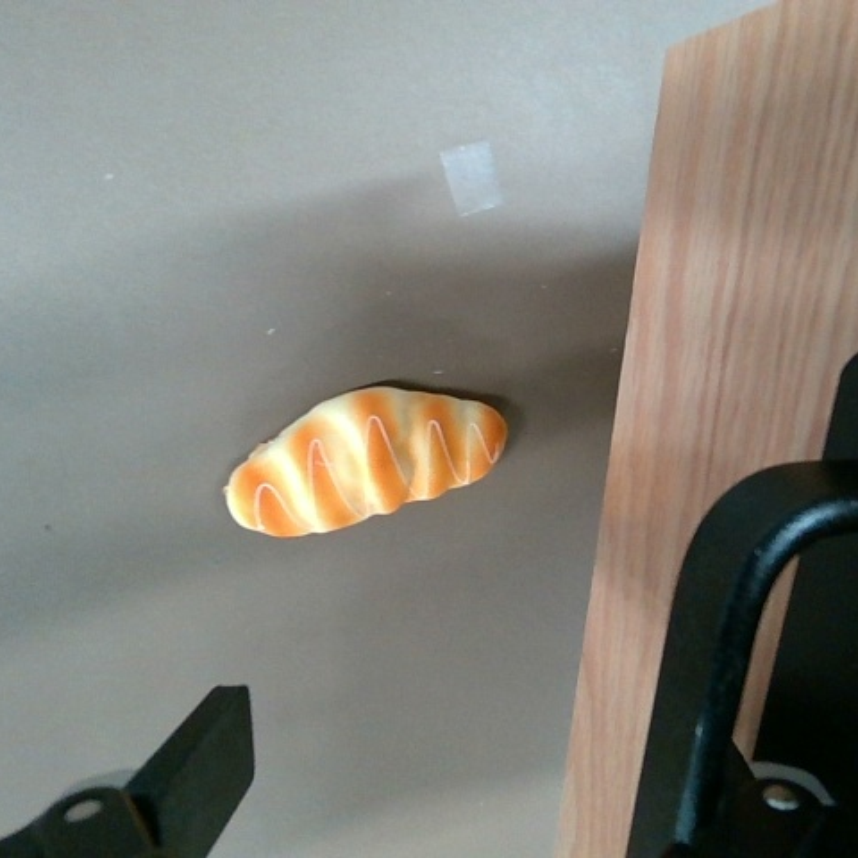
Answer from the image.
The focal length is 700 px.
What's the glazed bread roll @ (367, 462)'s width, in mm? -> 59 millimeters
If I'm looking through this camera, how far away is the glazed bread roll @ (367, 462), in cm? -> 31.6 centimeters
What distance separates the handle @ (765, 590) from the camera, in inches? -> 4.1 inches
